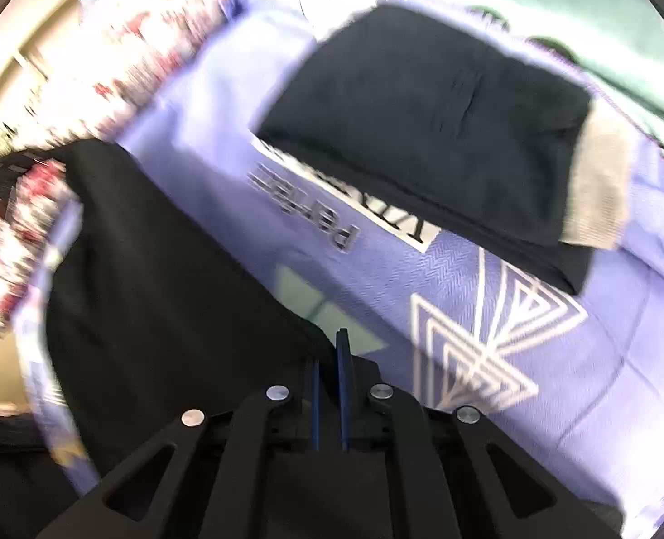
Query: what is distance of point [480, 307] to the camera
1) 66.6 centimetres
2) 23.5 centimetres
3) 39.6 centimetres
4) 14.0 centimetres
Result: 4) 14.0 centimetres
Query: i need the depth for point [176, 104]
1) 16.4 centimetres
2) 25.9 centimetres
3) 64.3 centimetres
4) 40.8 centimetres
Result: 2) 25.9 centimetres
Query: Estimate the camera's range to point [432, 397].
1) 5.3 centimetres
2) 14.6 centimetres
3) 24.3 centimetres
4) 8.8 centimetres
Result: 2) 14.6 centimetres
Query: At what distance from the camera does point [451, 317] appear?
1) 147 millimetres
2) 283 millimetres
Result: 1) 147 millimetres
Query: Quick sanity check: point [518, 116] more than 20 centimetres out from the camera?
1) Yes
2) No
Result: 2) No
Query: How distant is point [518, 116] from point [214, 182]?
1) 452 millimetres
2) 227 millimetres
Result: 2) 227 millimetres
